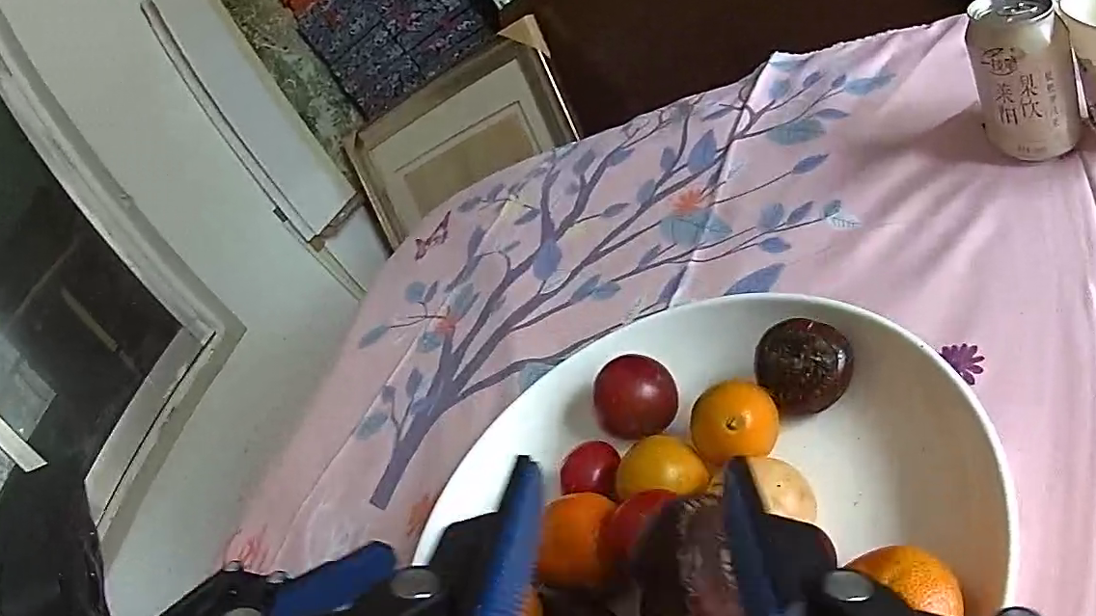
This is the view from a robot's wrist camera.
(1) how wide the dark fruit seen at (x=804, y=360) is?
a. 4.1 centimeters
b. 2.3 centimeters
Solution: a
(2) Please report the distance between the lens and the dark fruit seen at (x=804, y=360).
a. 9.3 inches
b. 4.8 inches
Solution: a
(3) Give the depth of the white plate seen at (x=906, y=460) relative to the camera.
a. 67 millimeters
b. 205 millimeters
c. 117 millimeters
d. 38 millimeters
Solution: b
